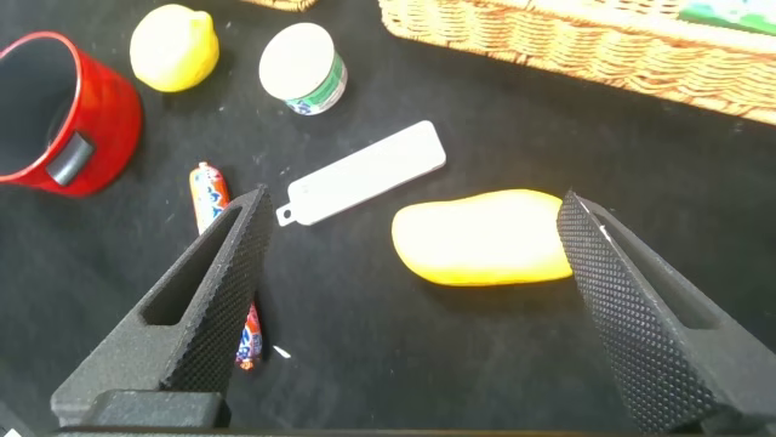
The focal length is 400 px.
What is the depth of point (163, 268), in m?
0.358
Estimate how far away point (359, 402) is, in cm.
28.2
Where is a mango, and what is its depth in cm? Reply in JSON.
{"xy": [486, 237], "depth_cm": 23.3}
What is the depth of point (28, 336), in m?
0.393
